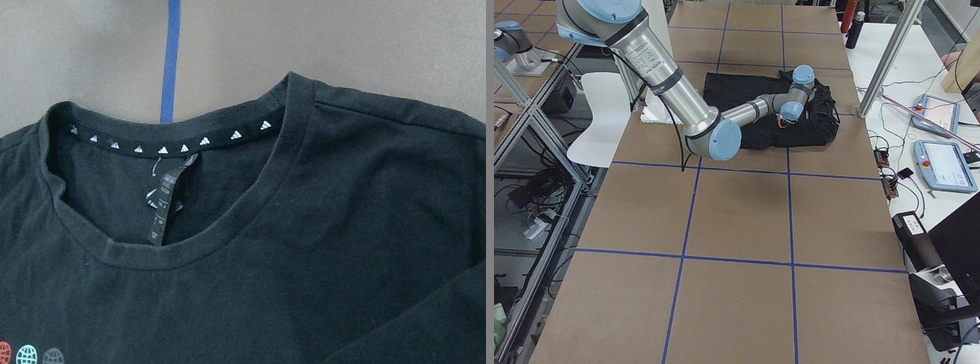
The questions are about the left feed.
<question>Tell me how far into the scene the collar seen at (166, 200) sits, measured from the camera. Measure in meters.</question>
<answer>0.275 meters</answer>
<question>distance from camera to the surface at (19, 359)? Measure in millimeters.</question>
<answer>302 millimeters</answer>
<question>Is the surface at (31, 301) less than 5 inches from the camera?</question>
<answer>no</answer>
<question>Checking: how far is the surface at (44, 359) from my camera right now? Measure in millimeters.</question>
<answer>293 millimeters</answer>
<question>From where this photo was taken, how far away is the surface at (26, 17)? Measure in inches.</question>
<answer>15.1 inches</answer>
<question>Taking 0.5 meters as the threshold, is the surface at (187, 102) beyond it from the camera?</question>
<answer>no</answer>
